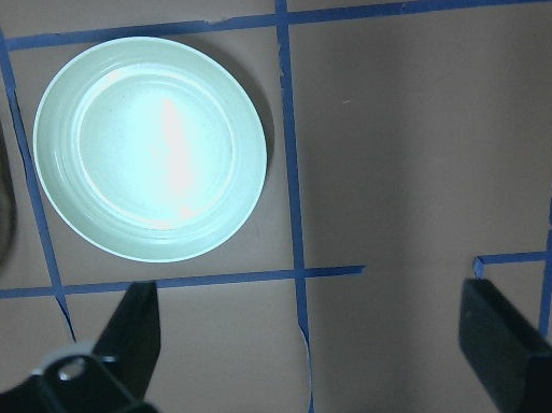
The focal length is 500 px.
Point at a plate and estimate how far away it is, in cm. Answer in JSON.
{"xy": [150, 145], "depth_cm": 44.3}
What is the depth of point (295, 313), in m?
0.502
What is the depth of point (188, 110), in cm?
43.2
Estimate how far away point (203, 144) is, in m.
0.441
